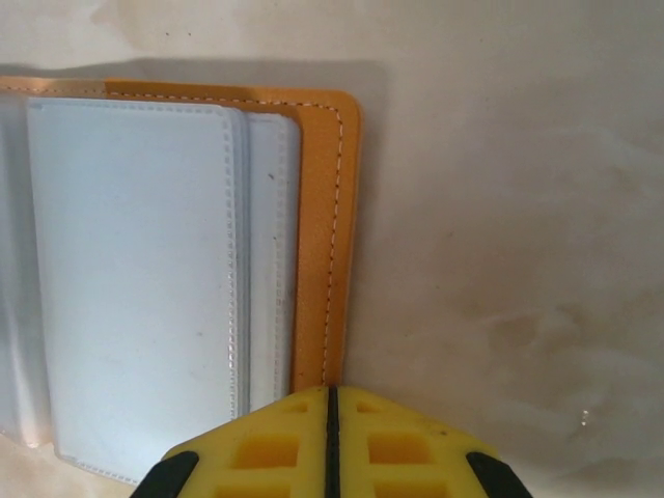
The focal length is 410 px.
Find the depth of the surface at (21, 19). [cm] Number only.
10.1

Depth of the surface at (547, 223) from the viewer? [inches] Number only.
3.0

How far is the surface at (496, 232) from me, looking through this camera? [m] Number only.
0.079

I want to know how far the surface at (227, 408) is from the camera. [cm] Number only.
9.2

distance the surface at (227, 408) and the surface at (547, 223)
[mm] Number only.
77

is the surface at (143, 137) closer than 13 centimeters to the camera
yes

